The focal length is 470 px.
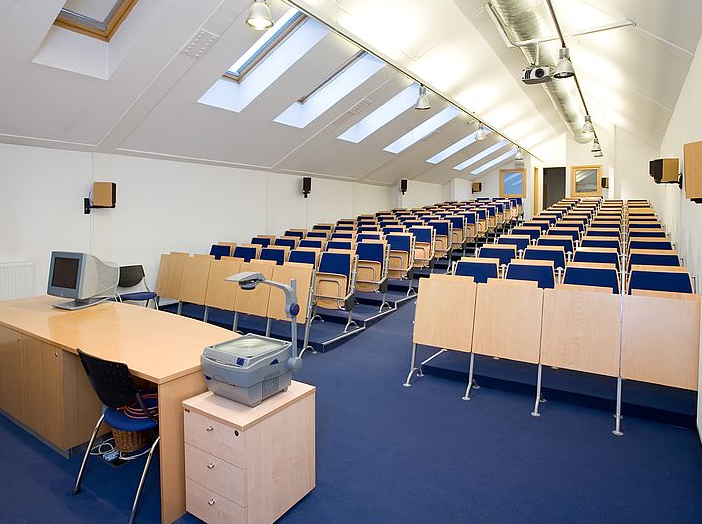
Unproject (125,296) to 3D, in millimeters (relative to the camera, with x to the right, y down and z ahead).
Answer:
(-2901, 445, 5909)

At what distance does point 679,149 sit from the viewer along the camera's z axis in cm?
724

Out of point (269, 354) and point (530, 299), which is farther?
point (530, 299)

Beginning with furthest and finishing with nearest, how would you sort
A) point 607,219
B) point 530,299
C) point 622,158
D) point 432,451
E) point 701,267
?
point 622,158
point 607,219
point 701,267
point 530,299
point 432,451

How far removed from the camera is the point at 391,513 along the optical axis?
2.33 metres

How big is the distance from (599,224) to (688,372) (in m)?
6.89

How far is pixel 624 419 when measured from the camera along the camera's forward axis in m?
3.47

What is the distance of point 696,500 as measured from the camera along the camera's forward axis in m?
2.43

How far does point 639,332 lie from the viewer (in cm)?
328

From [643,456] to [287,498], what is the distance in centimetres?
221

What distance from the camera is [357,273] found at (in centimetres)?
639

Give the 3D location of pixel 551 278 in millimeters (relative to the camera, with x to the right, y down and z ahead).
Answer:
(1982, 166, 4653)

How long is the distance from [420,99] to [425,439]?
6.63 m

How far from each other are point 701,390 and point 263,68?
6.56m

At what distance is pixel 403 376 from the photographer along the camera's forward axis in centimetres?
432

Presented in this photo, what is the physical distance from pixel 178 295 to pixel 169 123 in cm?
242

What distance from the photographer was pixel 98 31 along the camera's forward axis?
5.10 meters

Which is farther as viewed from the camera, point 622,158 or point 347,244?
point 622,158

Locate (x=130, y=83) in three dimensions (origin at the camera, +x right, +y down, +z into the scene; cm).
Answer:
(-258, -208, 540)

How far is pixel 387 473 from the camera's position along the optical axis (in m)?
2.71

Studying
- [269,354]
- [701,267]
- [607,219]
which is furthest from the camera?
[607,219]

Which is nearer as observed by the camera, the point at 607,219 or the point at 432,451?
the point at 432,451

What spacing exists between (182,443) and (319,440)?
1.05m
